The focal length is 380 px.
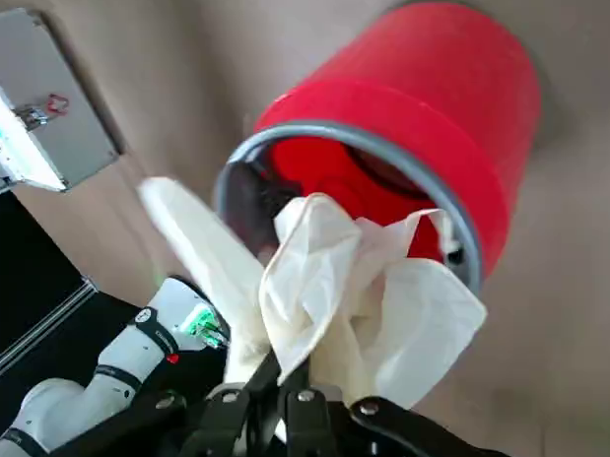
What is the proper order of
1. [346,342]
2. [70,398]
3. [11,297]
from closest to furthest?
[346,342] → [70,398] → [11,297]

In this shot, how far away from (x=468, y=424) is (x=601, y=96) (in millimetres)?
624

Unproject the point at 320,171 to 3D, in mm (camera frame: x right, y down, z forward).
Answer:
(13, -47, 319)

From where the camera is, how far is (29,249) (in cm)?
128.8

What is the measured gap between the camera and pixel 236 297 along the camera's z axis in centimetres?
15.0

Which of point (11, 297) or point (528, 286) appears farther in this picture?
point (11, 297)

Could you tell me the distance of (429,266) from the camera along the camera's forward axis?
0.159m

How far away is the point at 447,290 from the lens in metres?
0.158

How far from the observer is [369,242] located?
16.2 cm

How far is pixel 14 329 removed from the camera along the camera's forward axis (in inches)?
49.69

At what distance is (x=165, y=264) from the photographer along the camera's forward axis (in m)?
0.924

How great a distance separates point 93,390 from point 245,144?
0.751 metres

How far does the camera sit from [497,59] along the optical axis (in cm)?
24.7

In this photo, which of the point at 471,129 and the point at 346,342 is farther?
the point at 471,129

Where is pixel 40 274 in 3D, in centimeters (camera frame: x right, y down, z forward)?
(-91.3, 15.8, 132.0)

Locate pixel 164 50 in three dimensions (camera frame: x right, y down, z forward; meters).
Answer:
(-0.177, -0.224, 0.480)

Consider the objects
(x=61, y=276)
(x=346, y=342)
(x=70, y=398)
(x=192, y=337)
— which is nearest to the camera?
(x=346, y=342)

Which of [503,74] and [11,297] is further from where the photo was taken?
[11,297]

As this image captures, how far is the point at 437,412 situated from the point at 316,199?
71.7cm

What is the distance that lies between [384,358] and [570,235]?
0.327 m

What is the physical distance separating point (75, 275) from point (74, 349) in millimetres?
304

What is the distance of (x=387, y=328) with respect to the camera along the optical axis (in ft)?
0.484

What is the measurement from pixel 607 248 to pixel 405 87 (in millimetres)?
310
